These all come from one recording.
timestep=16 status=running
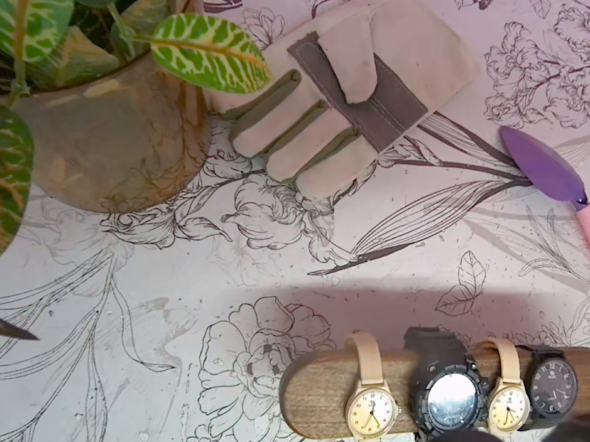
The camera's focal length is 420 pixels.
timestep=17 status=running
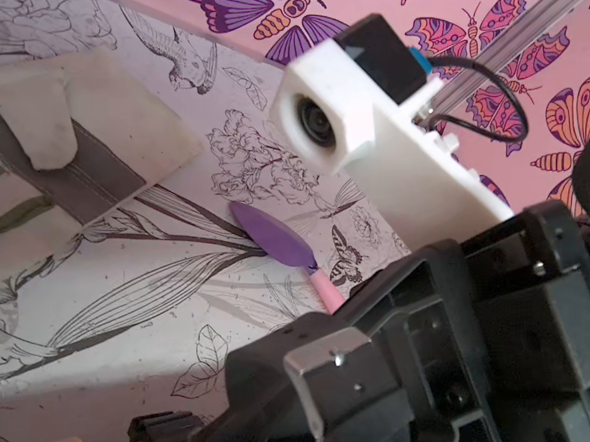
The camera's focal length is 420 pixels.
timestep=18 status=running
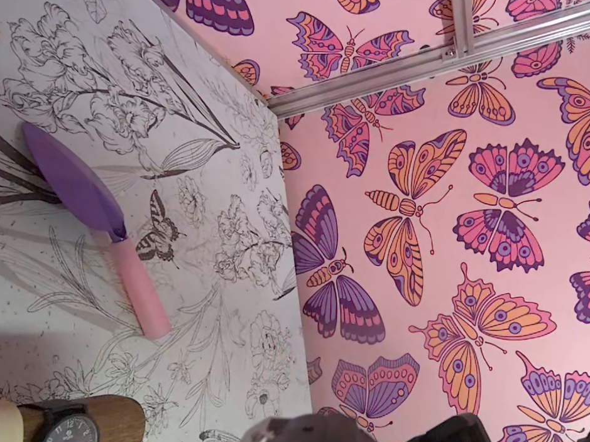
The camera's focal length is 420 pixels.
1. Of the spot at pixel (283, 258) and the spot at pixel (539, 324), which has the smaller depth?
The spot at pixel (539, 324)
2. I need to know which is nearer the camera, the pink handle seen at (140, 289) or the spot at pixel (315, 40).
The pink handle seen at (140, 289)
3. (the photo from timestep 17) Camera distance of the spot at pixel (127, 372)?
About 14.0 inches
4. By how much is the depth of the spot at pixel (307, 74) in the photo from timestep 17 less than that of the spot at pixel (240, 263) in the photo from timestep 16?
8.7 inches
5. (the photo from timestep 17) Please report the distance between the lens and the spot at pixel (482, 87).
About 32.7 inches
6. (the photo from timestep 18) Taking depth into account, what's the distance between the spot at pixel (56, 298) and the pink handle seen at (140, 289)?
About 2.8 inches
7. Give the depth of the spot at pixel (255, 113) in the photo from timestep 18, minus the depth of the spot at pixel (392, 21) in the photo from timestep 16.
16.1 inches
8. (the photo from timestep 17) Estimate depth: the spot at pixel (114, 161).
About 17.1 inches
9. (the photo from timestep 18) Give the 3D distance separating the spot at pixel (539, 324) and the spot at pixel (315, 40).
About 24.5 inches
